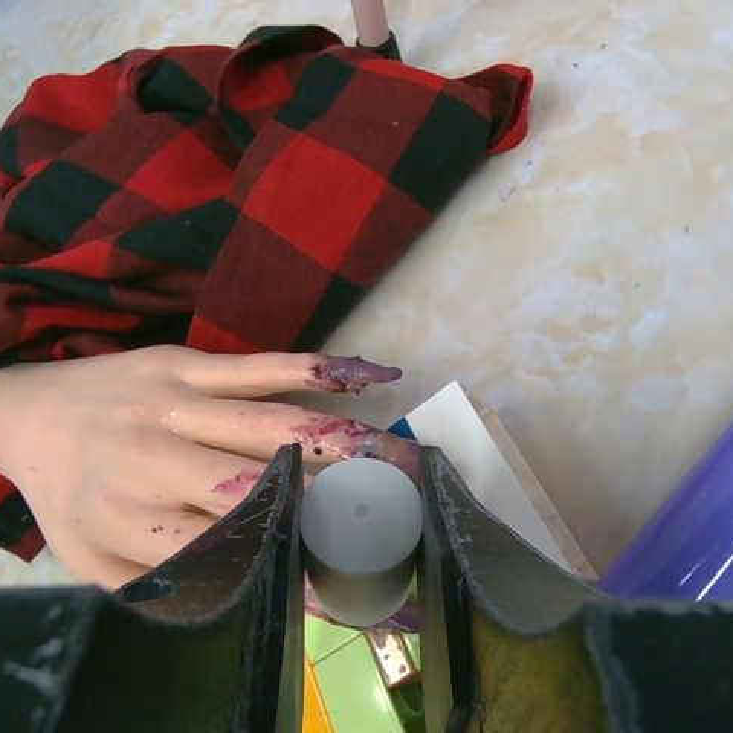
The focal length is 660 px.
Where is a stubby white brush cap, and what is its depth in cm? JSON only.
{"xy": [353, 515], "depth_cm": 10.3}
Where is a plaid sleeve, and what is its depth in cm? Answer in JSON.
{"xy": [268, 129], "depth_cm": 24.5}
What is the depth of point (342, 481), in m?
0.12
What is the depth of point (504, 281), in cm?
23.5
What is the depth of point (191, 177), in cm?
26.3
